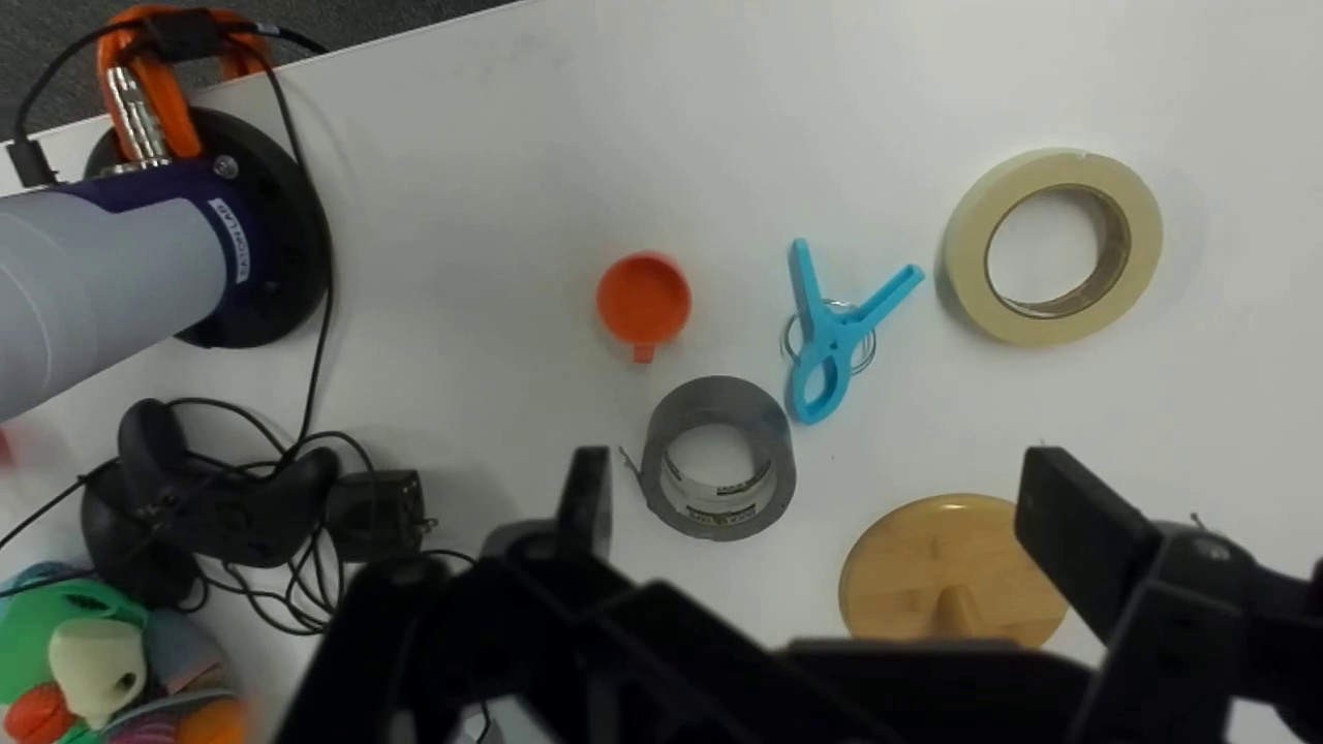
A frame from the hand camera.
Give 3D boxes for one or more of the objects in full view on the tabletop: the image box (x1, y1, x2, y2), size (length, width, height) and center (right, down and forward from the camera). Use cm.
- beige masking tape roll: [942, 149, 1163, 346], [12.0, 11.5, 2.3], [23.3, -7.6, 45.9] cm
- orange cup: [596, 251, 691, 364], [5.8, 5.4, 4.5], [-0.8, -4.6, 47.6] cm
- blue plastic clamp: [790, 239, 925, 425], [11.0, 8.2, 2.3], [11.2, -2.2, 49.0] cm
- gray duct tape roll: [637, 376, 796, 540], [10.4, 9.8, 5.0], [3.8, 5.5, 51.4] cm

